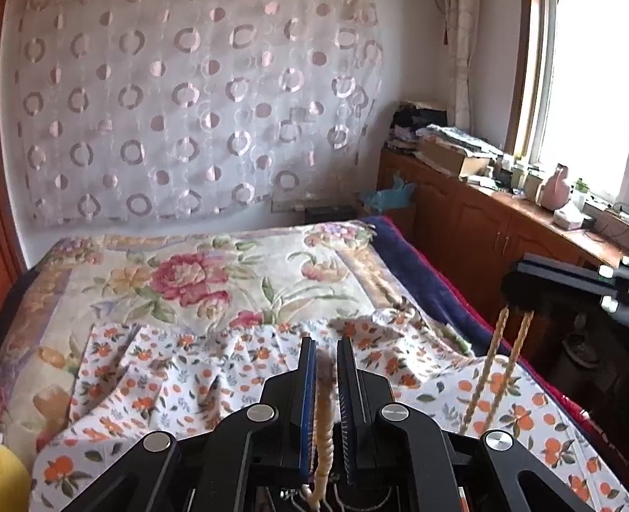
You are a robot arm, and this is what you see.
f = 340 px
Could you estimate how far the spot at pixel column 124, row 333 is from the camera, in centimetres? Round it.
Looks like 79 centimetres.

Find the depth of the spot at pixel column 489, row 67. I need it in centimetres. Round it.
The spot at pixel column 489, row 67 sits about 166 centimetres away.

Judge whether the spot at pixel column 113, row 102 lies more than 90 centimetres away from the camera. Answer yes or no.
yes

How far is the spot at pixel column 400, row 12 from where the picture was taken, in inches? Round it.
Its depth is about 69 inches.

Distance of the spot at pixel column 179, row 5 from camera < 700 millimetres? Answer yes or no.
no

